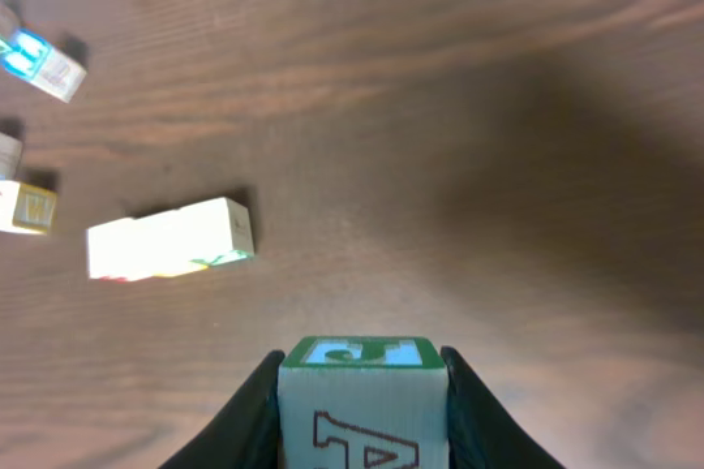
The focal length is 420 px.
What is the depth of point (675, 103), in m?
0.223
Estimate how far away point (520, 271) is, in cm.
22.3
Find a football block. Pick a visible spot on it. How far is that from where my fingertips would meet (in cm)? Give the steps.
Where the fingertips would meet: at (355, 388), depth ≈ 9.5 cm
Football block: at (11, 207), depth ≈ 26.7 cm
Forward = object depth − fingertip depth = 26.7 − 9.5 = 17.2 cm
Right of the fingertips ≈ -22.0 cm
Down from the fingertips ≈ -5.1 cm
Straight-line distance = √(forward² + right² + down²) = √(17.2² + (-22.0)² + (-5.1)²) = 28.4 cm
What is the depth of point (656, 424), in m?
0.198
